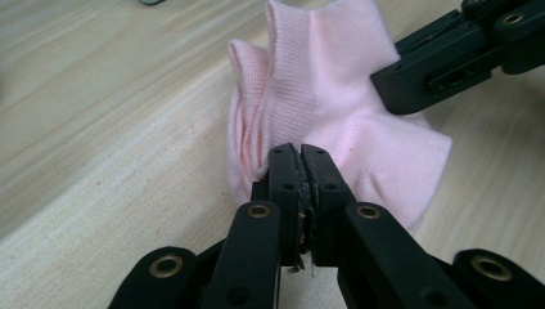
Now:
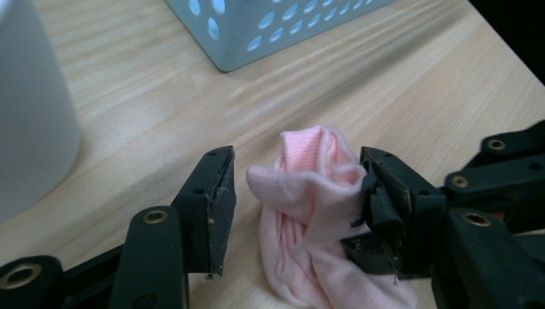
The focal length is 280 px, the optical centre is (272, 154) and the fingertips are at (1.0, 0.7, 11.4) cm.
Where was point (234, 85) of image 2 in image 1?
[162, 16]
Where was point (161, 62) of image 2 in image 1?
[82, 5]
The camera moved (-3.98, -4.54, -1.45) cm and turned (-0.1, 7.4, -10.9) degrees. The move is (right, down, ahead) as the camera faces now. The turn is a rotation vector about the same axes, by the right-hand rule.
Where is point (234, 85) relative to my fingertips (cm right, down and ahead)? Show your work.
Same point in image 1: (162, 16)
Lens distortion: small
Without the rotation = (162, 16) rotated by (0.1, -7.4, 10.9) degrees = (149, -15)
Disparity in y = -15 - 85 = -100 px
Pixels from centre = -15 - 154 = -169 px
Depth = (focal length * move down - pixels from centre * move ahead) / disparity = (280 * (-4.54) - (-169) * (-1.45)) / (-100) = (-1271.2 - 245.05) / (-100) = -1516.25 / (-100) = 15.2 cm
Right of the camera = (x - centre x) * depth / focal length = (234 - 272) * 15.2 / 280 = -2.1 cm
Down from the camera = (y - centre y) * depth / focal length = (85 - 154) * 15.2 / 280 = -3.7 cm
From the fingertips = (right, down, depth) - fingertips = (-2.1, -3.7, 15.2) - (1.0, 0.7, 11.4) = (-3.1, -4.4, 3.8) cm
Between the fingers? no
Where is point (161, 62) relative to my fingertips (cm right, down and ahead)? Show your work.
Same point in image 1: (82, 5)
Lens distortion: small
Without the rotation = (82, 5) rotated by (0.1, -7.4, 10.9) degrees = (60, -50)
Disparity in y = -50 - 62 = -112 px
Pixels from centre = -50 - 154 = -204 px
Depth = (focal length * move down - pixels from centre * move ahead) / disparity = (280 * (-4.54) - (-204) * (-1.45)) / (-112) = (-1271.2 - 295.8) / (-112) = -1567 / (-112) = 14.0 cm
Right of the camera = (x - centre x) * depth / focal length = (161 - 272) * 14.0 / 280 = -5.5 cm
Down from the camera = (y - centre y) * depth / focal length = (62 - 154) * 14.0 / 280 = -4.6 cm
From the fingertips = (right, down, depth) - fingertips = (-5.5, -4.6, 14.0) - (1.0, 0.7, 11.4) = (-6.5, -5.3, 2.6) cm
Between the fingers? no
